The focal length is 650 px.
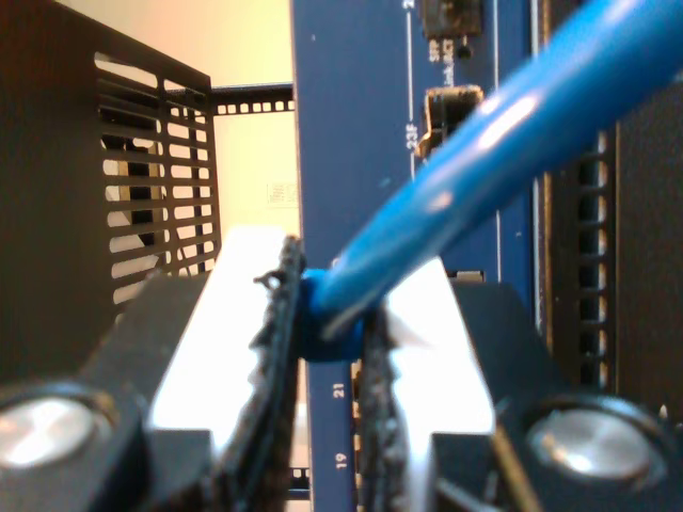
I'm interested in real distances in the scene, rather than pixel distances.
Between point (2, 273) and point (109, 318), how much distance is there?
97 mm

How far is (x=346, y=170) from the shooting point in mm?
133

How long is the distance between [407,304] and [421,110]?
0.06m

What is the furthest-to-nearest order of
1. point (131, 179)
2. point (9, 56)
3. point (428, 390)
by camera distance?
point (131, 179), point (9, 56), point (428, 390)

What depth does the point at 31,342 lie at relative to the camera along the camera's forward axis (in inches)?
12.31

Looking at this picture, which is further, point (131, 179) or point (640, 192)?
point (131, 179)

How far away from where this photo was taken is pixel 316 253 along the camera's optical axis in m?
0.14

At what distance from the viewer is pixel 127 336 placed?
7.9cm

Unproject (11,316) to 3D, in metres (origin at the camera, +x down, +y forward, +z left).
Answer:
(0.029, 0.299, 0.154)

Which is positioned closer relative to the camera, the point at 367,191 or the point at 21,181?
the point at 367,191

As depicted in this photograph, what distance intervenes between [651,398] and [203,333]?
0.285ft

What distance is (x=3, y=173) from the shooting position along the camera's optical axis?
30.0 centimetres

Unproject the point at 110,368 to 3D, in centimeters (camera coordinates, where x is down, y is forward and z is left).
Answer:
(1.3, 7.3, 2.6)

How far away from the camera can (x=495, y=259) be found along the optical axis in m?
0.14

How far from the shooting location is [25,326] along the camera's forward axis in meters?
0.31

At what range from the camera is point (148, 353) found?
0.247 ft
